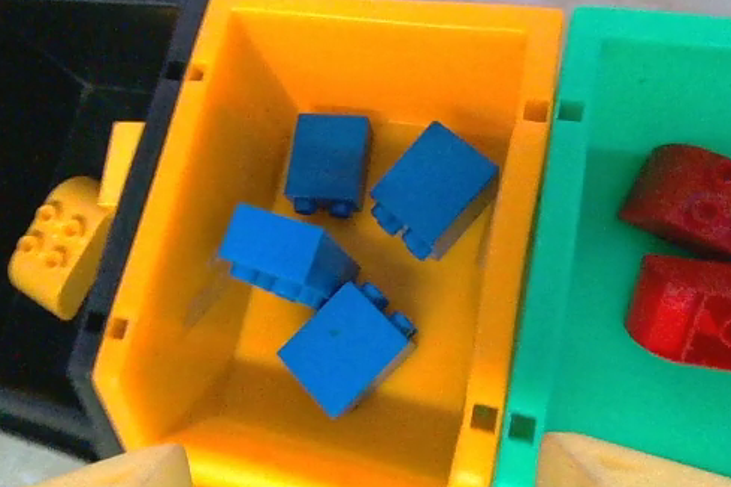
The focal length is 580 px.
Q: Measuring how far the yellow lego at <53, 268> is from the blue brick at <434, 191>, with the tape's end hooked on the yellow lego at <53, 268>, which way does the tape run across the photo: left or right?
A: Right.
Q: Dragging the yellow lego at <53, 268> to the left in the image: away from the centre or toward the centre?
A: Away from the centre.
